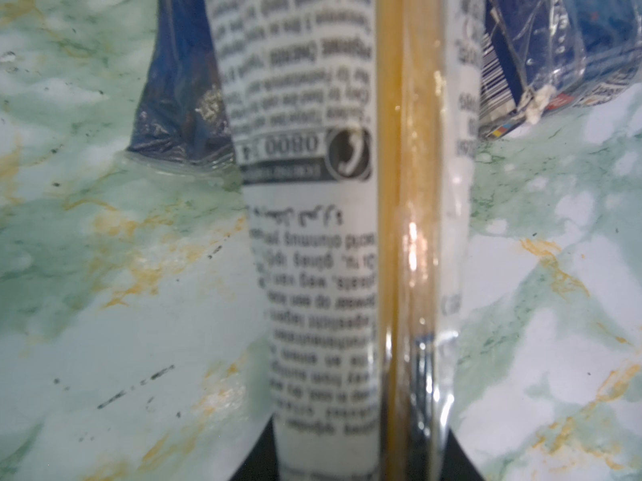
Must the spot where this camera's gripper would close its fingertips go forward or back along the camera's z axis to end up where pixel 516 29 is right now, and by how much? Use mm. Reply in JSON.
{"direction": "back", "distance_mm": 20}

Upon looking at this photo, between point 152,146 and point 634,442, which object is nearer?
point 152,146

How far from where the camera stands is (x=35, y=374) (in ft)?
0.368

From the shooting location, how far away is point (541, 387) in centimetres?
11.4

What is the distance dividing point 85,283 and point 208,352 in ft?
0.162

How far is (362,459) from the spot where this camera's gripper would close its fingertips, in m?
0.043

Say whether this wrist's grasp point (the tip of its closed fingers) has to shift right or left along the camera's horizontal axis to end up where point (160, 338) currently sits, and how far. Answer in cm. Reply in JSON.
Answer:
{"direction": "left", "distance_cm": 7.1}

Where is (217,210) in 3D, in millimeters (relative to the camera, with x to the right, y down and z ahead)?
(-40, -12, 112)

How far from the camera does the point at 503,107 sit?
0.087 metres

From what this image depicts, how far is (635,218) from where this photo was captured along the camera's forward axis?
114 millimetres

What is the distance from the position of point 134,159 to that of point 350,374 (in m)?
0.110

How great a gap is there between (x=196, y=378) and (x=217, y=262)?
42mm

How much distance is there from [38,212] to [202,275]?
0.060 m

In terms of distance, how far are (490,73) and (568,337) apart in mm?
116

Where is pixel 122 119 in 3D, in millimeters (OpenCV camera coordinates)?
(-75, -44, 111)

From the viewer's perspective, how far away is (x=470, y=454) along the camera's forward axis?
11.4 centimetres

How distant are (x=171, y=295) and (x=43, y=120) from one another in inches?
2.97

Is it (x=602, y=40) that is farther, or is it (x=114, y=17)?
(x=114, y=17)

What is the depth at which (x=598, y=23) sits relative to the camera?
2.91 inches

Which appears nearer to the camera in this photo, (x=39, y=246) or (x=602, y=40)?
(x=602, y=40)

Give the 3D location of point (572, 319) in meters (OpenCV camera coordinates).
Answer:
(0.118, 0.035, 0.114)

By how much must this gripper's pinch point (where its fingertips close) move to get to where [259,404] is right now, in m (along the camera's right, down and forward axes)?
(-0.035, 0.014, 0.017)

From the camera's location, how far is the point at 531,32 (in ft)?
0.247

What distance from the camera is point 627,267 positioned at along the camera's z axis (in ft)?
0.376

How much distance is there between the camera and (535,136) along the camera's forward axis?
0.369 feet
